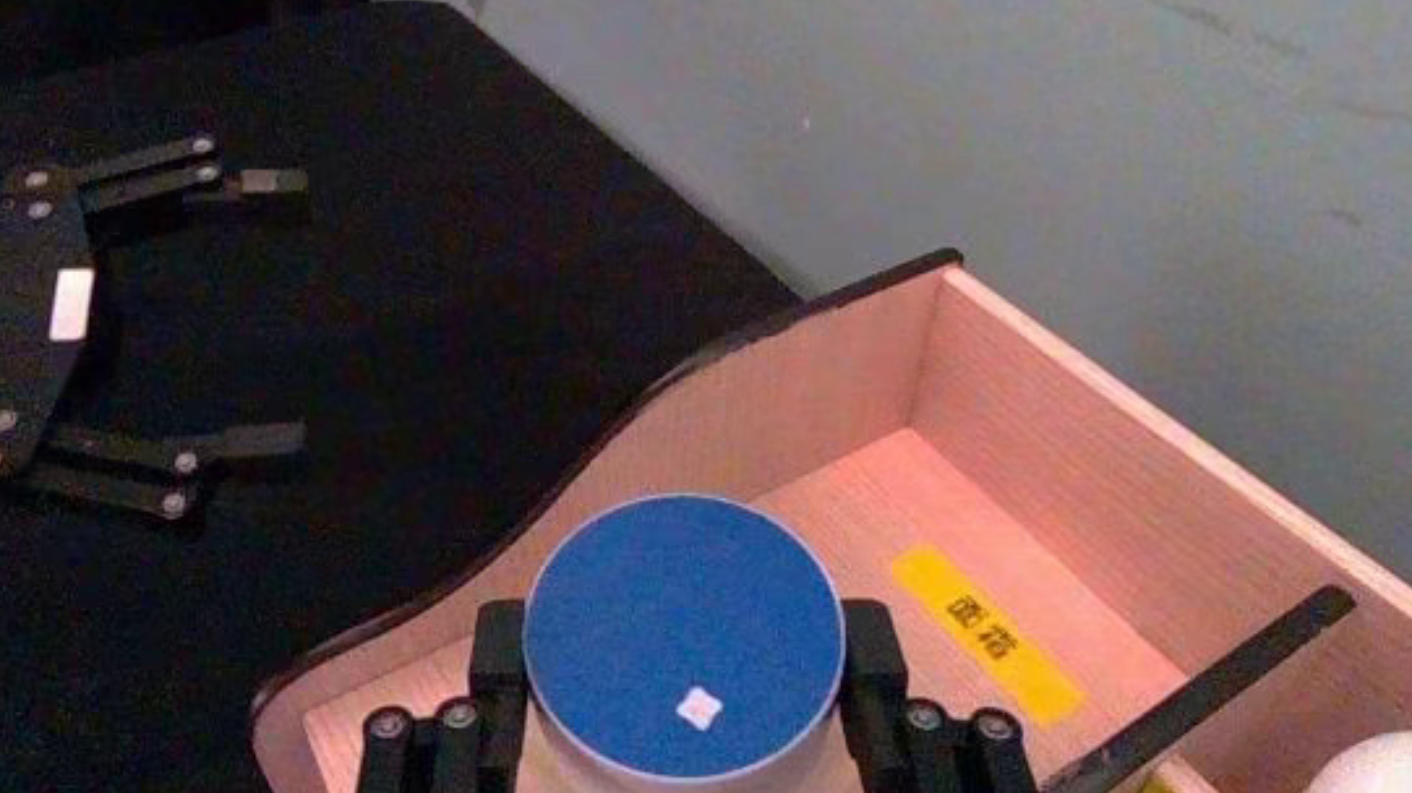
<question>Let's figure out how wide the blue lid at x=685, y=627 is. I need it in m. A rough figure will do. Number only.</question>
<answer>0.05</answer>
<question>What distance is the blue lid at x=685, y=627 from the camera at (m)? A rough figure will do. Number only.</question>
<answer>0.15</answer>
